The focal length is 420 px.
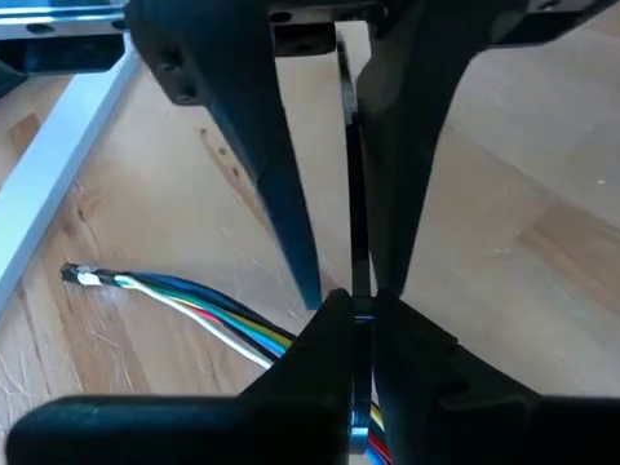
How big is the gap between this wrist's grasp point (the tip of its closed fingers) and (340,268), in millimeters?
69

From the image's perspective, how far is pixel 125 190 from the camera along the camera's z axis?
0.253 metres

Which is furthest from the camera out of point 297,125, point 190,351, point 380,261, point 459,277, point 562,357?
point 297,125

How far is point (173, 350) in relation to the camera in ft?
0.601

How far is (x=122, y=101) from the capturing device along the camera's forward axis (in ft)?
1.018

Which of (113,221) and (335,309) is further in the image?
(113,221)

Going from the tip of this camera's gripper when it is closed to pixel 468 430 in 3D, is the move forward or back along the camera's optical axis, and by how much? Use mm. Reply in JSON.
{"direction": "back", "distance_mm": 62}

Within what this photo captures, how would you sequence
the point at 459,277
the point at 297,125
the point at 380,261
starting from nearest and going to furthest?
the point at 380,261, the point at 459,277, the point at 297,125

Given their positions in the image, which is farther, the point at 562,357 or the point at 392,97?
the point at 562,357

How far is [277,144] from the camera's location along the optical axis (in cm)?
9.9

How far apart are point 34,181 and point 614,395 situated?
32.6 cm

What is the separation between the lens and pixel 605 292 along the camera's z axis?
0.139 metres

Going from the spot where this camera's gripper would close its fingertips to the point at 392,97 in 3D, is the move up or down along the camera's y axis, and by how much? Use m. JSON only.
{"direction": "up", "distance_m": 0.054}

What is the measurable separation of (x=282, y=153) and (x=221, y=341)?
0.106 m

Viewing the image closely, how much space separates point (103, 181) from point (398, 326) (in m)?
0.241

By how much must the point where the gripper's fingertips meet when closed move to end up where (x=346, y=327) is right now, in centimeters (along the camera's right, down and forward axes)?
(-0.5, -0.2, -2.9)

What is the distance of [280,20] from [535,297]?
0.406 feet

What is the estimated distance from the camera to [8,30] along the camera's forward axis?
103 mm

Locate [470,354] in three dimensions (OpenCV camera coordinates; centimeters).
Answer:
(2.7, 2.0, 6.9)

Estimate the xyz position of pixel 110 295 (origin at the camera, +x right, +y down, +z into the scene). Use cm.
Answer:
(-10.1, 3.2, 21.3)

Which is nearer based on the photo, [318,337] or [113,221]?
[318,337]

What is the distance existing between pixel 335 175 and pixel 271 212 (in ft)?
0.358

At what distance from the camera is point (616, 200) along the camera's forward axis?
15.4 cm

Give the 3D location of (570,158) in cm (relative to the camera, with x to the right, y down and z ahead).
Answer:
(10.8, -3.1, 17.0)

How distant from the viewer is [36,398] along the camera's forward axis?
194 mm

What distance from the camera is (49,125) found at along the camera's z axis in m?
0.311

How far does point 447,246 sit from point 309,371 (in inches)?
4.70
